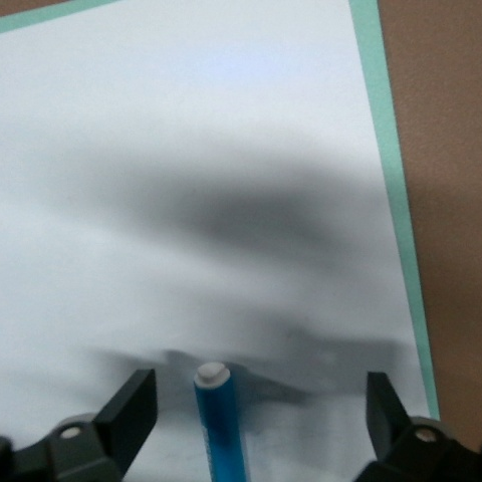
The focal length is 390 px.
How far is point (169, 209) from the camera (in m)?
0.155
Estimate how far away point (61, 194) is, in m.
0.154
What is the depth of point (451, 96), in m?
0.149
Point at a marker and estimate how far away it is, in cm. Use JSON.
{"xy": [218, 431], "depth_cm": 16.2}
